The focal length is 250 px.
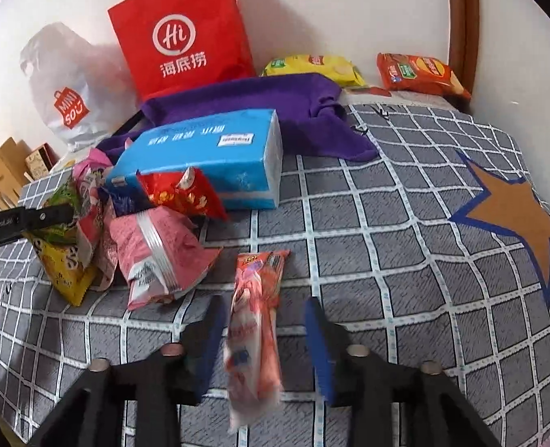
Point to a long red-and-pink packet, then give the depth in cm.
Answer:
(256,328), 11.1 cm

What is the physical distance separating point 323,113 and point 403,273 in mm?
171

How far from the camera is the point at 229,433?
0.101 metres

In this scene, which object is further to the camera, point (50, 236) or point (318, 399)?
point (50, 236)

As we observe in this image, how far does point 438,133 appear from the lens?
0.262 m

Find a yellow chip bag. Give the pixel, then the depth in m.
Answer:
(313, 67), 0.385 m

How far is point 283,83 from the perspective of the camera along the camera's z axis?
1.230 feet

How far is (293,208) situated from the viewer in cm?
20.4

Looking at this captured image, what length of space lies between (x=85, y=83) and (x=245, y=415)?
56.7 centimetres

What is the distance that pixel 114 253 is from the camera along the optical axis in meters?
0.164

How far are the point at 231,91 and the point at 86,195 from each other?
0.991 ft

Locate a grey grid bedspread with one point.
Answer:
(381, 247)

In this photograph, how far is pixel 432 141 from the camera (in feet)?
0.823

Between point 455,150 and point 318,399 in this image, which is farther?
point 455,150

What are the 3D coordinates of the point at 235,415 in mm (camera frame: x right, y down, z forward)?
(-18, 89, 90)

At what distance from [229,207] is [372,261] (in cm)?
12.2

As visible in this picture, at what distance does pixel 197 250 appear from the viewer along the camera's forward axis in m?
0.167

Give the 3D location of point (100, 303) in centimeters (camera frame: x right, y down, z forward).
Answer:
(-14.1, 6.2, 15.8)

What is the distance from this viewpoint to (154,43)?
0.332 metres
